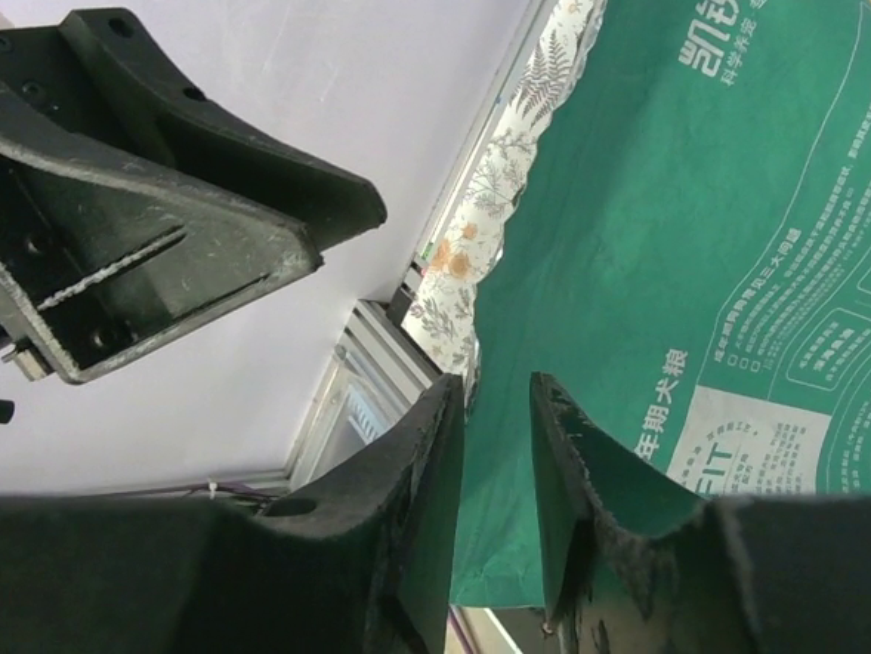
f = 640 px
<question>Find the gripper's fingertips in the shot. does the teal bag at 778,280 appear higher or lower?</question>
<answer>Higher</answer>
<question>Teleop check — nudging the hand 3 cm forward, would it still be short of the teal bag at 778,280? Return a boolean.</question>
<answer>True</answer>
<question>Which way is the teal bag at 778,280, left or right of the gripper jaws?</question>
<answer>Right</answer>
